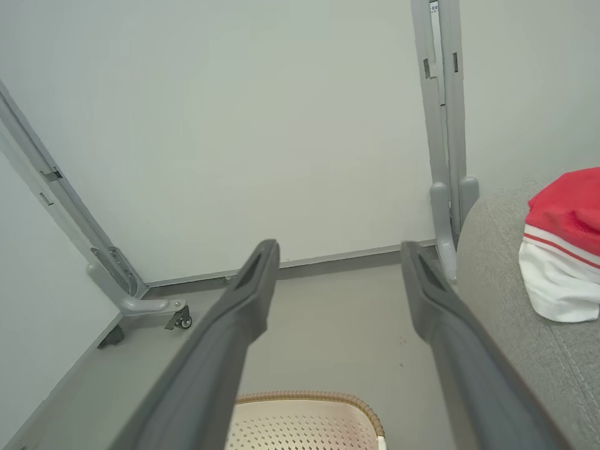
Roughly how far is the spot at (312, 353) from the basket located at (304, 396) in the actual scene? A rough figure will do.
24 cm
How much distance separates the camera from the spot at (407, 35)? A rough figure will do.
56 cm
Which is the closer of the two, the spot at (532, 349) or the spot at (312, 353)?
the spot at (532, 349)
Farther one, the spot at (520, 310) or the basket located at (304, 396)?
the basket located at (304, 396)
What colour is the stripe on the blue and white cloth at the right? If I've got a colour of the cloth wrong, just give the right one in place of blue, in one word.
Red
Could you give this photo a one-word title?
Partitions
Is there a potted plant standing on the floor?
No, there is no potted plant on the floor.
